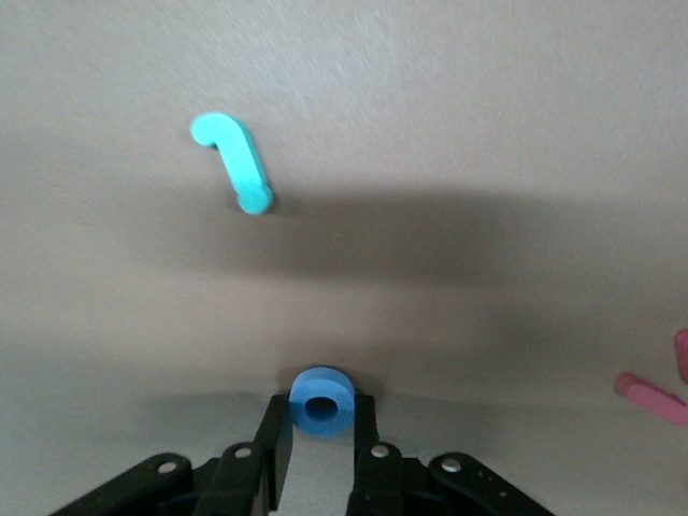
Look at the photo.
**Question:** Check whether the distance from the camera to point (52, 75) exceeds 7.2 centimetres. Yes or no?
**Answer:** Yes.

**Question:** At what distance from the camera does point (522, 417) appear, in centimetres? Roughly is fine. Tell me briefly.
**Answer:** The camera sees point (522, 417) at a depth of 16 centimetres.

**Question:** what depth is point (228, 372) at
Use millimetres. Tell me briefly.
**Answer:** The distance from the camera to point (228, 372) is 158 millimetres.

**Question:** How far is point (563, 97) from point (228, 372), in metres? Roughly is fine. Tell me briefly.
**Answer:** Going straight from point (563, 97) to point (228, 372) covers 0.15 metres.

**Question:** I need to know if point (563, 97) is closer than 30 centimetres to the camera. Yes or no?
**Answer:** Yes.

